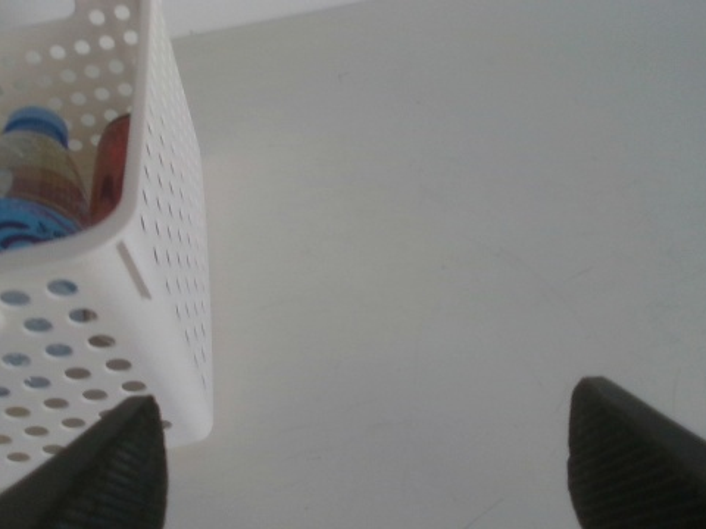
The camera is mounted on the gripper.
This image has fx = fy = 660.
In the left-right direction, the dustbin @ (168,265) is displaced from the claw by 0.076 m left.
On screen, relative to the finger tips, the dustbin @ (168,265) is higher.
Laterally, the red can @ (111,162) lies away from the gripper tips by 0.139 m left.
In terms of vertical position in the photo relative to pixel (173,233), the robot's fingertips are further down.
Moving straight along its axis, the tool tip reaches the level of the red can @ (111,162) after 0.275 m.
